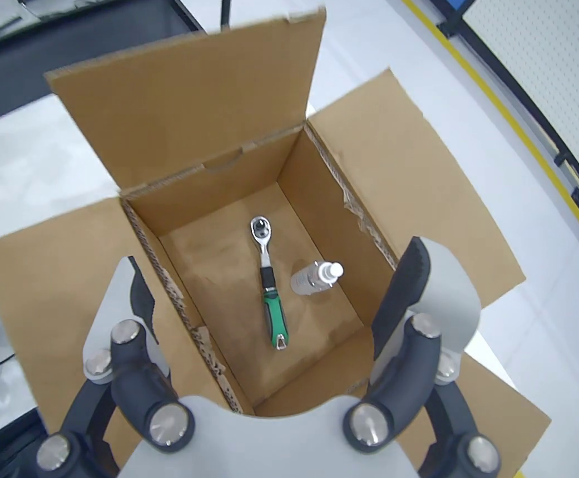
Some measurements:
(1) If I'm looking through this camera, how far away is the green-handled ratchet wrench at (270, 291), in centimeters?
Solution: 40.7cm
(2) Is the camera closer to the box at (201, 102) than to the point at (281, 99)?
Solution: yes
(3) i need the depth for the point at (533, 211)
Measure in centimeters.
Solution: 162.5cm
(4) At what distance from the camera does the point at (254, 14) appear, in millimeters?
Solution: 1422mm
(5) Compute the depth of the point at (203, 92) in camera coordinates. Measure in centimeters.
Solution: 22.2cm
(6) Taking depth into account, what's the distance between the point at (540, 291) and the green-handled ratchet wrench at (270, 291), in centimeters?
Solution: 182.3cm
